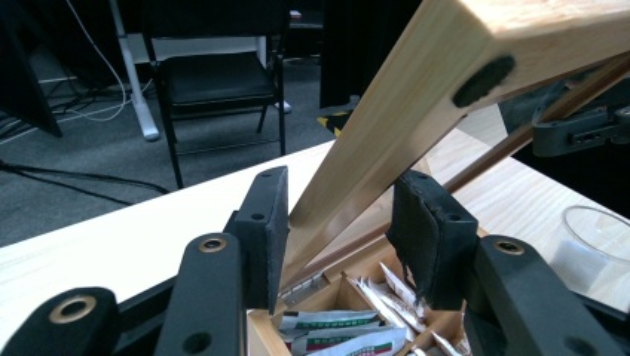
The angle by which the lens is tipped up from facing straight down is 53°.
